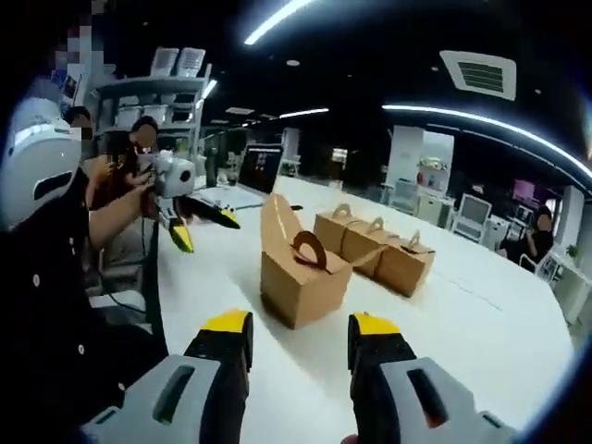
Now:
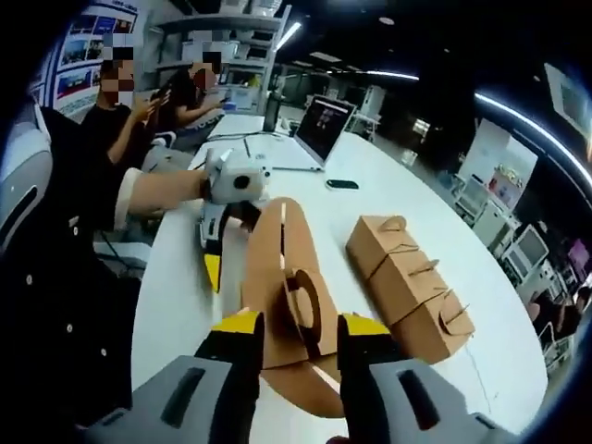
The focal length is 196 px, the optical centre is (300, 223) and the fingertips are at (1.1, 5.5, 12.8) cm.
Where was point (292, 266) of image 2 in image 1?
[290, 235]
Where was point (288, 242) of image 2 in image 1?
[285, 221]
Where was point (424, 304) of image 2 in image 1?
[386, 244]
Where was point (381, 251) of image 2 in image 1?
[340, 227]
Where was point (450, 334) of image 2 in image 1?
[417, 253]
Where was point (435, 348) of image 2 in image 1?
[411, 266]
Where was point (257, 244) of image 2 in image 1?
[265, 222]
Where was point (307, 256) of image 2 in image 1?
[297, 227]
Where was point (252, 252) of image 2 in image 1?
[262, 227]
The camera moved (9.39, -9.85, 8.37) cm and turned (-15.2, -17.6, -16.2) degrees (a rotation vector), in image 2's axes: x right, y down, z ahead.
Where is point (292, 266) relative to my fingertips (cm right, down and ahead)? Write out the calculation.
Match in image 1: (290, 235)
Lens distortion: small
Corrected for the turn = (290, 235) rotated by (15.2, 17.6, 16.2) degrees = (356, 188)
Shift in y = 188 - 266 = -78 px
Pixels from centre = 188 - 223 = -35 px
Depth = (focal length × move down - pixels from centre × move ahead) / shift = (196 × (-9.85) - (-35) × 8.37) / (-78) = (-1930.6 - (-292.95)) / (-78) = -1637.65 / (-78) = 21.0 cm
Right of the camera ≈ -0.8 cm
Down from the camera ≈ 4.8 cm
Offset = (right, down, depth) - fingertips = (-0.8, 4.8, 21.0) - (1.1, 5.5, 12.8) = (-1.9, -0.7, 8.2) cm
Is that point where the fingertips would close? no
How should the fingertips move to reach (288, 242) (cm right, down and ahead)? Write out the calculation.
Match in image 1: (285, 221)
Lens distortion: small
Corrected for the turn = (285, 221) rotated by (15.2, 17.6, 16.2) degrees = (355, 172)
Shift in y = 172 - 242 = -70 px
Pixels from centre = 172 - 223 = -51 px
Depth = (focal length × move down - pixels from centre × move ahead) / shift = (196 × (-9.85) - (-51) × 8.37) / (-70) = (-1930.6 - (-426.87)) / (-70) = -1503.73 / (-70) = 21.5 cm
Right of the camera = (x - centre x) × depth / focal length = (288 - 300) × 21.5 / 196 = -1.3 cm
Down from the camera = (y - centre y) × depth / focal length = (242 - 223) × 21.5 / 196 = 2.1 cm
Offset = (right, down, depth) - fingertips = (-1.3, 2.1, 21.5) - (1.1, 5.5, 12.8) = (-2.4, -3.4, 8.7) cm
Is that point where the fingertips would close? no
